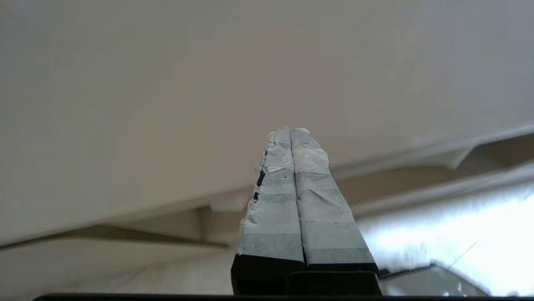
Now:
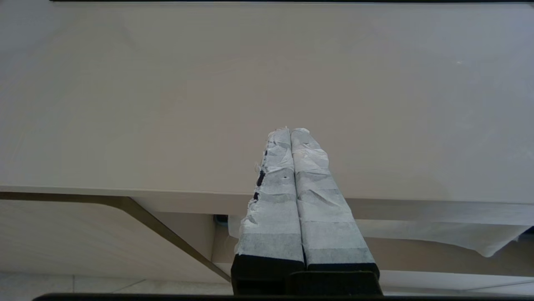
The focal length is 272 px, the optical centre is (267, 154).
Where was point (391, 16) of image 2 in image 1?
out of view
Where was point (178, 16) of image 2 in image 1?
out of view
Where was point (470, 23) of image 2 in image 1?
out of view
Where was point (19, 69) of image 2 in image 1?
out of view
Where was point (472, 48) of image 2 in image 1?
out of view
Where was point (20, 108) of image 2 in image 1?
out of view
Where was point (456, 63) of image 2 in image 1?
out of view
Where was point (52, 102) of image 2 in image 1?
out of view
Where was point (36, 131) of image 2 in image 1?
out of view
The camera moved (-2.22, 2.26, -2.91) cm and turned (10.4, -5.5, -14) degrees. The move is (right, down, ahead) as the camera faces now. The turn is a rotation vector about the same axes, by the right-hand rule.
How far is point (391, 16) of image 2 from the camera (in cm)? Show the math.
Match in image 1: out of view, so can't triangulate
Estimated depth ≈ 35.8 cm
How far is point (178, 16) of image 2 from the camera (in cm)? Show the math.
Match in image 1: out of view, so can't triangulate
Estimated depth ≈ 36.8 cm
